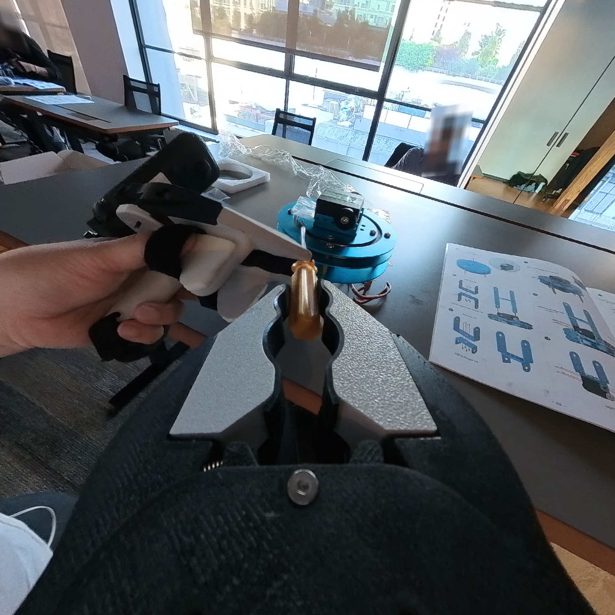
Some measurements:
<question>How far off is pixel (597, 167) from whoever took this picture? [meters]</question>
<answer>around 2.139 m</answer>
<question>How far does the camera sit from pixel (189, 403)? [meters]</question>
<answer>around 0.071 m</answer>
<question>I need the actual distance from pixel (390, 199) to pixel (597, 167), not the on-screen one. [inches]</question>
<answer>around 113.4 in</answer>
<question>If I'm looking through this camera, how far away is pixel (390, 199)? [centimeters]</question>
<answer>around 55.9 cm</answer>
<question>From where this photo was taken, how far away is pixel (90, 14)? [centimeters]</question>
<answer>around 346.7 cm</answer>
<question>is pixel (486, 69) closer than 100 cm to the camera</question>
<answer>no</answer>
